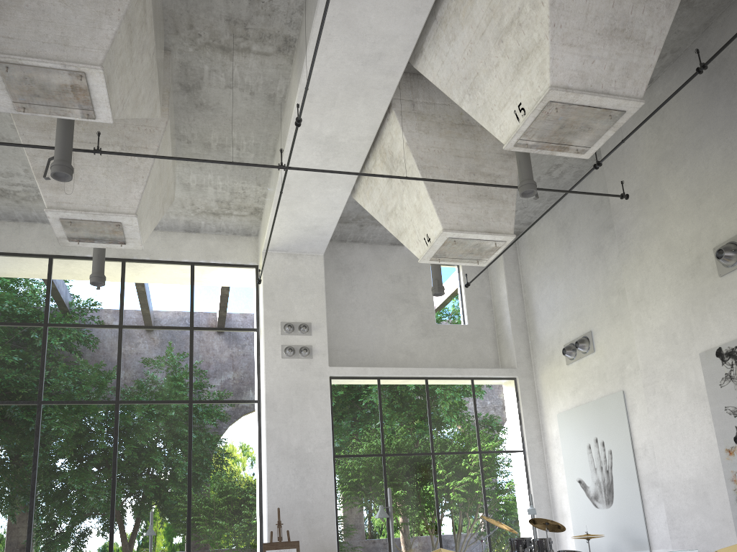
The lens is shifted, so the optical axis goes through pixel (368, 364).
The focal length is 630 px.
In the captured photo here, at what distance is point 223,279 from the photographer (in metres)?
30.1

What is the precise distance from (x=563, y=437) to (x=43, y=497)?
19.8 m

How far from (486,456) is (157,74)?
93.1 feet

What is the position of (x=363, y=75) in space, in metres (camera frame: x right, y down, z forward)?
(-0.07, -4.11, 9.01)

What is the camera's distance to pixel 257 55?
9522 millimetres

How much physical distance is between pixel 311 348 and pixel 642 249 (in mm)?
6893

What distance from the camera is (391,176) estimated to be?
9.15 metres

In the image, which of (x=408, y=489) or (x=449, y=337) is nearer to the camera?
(x=449, y=337)

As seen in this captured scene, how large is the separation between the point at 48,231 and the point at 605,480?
12913 millimetres

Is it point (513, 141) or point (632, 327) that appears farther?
point (632, 327)

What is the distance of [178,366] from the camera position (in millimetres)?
30201

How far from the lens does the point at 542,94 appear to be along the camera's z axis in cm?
686

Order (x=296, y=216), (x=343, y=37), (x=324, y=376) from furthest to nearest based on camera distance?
(x=324, y=376), (x=296, y=216), (x=343, y=37)

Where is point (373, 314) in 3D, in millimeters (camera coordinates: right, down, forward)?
(131, -1203, 15390)

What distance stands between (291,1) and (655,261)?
22.8ft

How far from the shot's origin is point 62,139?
278 inches

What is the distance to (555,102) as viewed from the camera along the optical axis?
22.6 feet

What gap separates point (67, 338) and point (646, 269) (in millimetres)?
24865

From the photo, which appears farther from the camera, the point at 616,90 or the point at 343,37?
the point at 343,37

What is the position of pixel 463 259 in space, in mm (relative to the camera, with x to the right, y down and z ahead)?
(1571, -1716, 10415)

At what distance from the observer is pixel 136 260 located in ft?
46.7

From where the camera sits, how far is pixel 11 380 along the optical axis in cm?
2525

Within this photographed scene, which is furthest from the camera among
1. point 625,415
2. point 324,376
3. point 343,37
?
point 324,376
